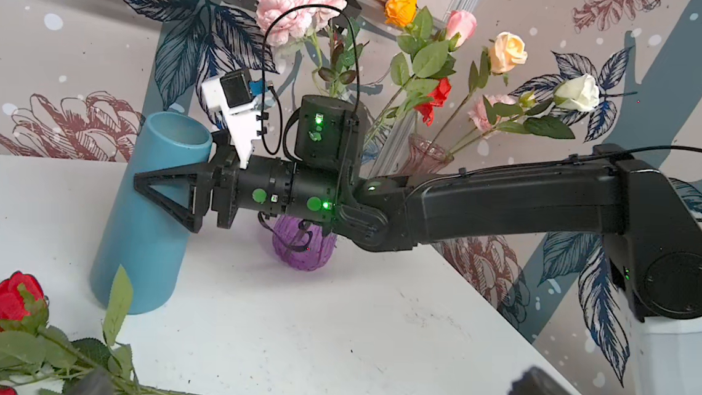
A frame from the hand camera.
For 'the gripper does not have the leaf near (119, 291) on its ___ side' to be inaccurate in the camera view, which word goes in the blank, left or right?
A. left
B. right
A
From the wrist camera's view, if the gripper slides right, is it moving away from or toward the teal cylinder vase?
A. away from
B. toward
A
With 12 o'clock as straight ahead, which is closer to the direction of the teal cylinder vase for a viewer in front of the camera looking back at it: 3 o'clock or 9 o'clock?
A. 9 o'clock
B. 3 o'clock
B
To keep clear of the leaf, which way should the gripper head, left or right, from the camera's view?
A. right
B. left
A
